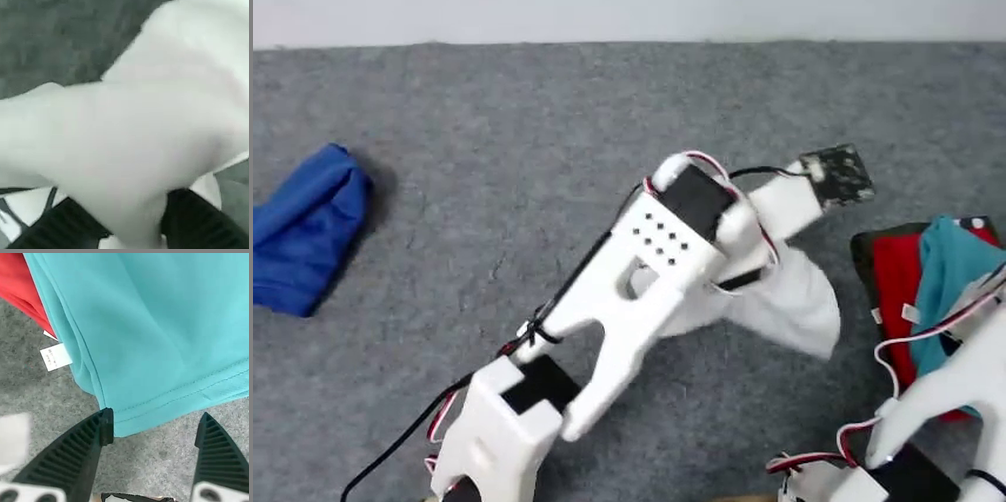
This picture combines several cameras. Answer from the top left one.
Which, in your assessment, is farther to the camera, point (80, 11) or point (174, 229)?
point (80, 11)

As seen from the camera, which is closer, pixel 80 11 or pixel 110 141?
pixel 110 141

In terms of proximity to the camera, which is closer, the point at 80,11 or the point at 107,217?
the point at 107,217

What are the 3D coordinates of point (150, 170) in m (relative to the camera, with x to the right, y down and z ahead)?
(0.007, 0.013, 0.114)

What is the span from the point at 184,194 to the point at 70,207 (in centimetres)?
3.2

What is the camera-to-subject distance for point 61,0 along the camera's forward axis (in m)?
0.239

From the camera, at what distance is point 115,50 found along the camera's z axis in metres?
0.235

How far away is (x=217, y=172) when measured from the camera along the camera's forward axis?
230mm

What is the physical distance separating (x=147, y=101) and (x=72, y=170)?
2.9 cm

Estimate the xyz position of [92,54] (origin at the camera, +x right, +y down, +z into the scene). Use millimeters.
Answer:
(-19, -42, 238)

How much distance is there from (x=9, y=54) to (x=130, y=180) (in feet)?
0.540

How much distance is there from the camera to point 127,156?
0.113 metres

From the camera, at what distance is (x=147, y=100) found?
115mm

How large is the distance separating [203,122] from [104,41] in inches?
5.22

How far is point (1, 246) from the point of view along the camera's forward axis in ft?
0.869

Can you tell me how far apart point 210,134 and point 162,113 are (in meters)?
0.017

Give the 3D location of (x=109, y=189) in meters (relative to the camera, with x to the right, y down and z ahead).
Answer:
(-0.004, 0.018, 0.112)

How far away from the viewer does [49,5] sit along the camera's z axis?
0.240m

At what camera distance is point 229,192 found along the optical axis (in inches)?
9.04

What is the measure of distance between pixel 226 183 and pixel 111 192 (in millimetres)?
134

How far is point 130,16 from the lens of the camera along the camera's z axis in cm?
23.1
